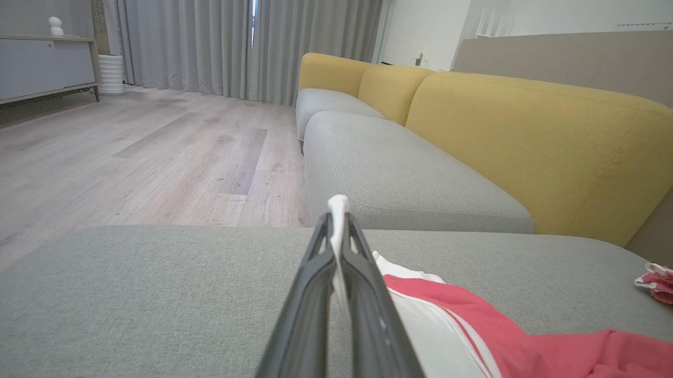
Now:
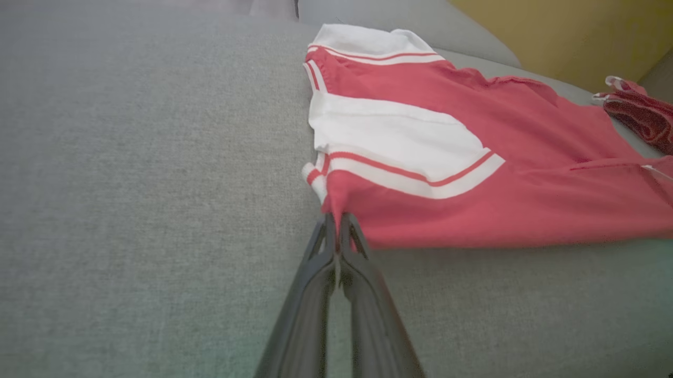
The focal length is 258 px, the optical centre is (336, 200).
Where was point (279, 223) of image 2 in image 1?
out of view
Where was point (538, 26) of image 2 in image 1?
[535, 175]
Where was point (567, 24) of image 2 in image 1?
[565, 176]
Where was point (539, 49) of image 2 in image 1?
[542, 196]
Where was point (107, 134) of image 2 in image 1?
out of view
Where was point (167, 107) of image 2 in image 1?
out of view
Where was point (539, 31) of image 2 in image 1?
[537, 180]
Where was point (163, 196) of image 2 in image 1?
out of view
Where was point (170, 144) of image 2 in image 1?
out of view
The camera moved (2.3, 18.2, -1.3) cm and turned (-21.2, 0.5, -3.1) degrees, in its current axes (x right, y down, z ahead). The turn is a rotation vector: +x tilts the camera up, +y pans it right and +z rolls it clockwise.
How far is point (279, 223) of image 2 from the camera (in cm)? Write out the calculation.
Same point in image 1: out of view, so can't triangulate
Estimated depth ≈ 14.2 cm
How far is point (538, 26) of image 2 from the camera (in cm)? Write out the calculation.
Same point in image 1: (535, 175)
Lens distortion: too large to triangulate
Estimated depth ≈ 68.6 cm
